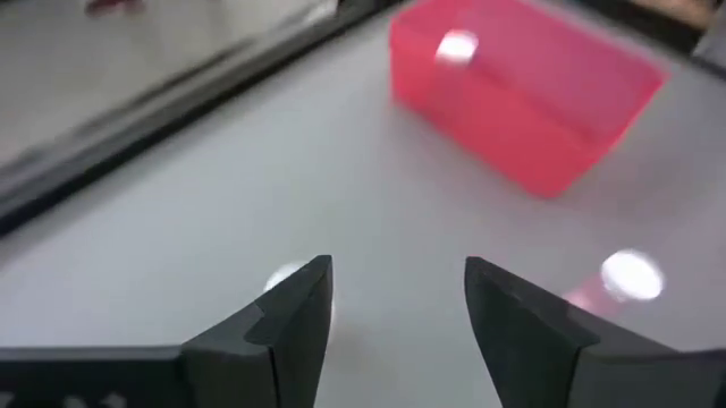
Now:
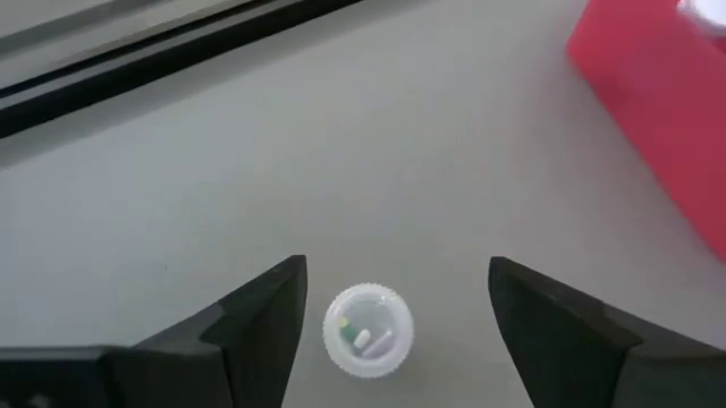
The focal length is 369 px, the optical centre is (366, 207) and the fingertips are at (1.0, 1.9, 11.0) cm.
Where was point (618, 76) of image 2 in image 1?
[431, 101]
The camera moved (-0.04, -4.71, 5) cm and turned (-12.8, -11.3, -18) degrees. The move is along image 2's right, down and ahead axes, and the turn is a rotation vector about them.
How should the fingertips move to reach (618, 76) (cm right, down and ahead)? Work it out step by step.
Match in image 1: (431, 101)
Lens distortion: small
With the camera's turn undone = (431, 101) rotated by (12.8, 11.3, 18) degrees = (569, 37)
Parallax in x = 569 - 618 = -49 px
Pixels from centre = 569 - 366 = 203 px
Depth = (focal length * move right - pixels from centre * move ahead) / parallax = (369 * (-0.04) - 203 * 5) / (-49) = (-14.76 - 1015) / (-49) = -1029.76 / (-49) = 21.0 cm
Right of the camera ~ 14.6 cm
Down from the camera ~ -7.6 cm
From the fingertips = (right, down, depth) - fingertips = (14.6, -7.6, 21.0) - (1.0, 1.9, 11.0) = (13.6, -9.5, 10.0) cm
Between the fingers? no
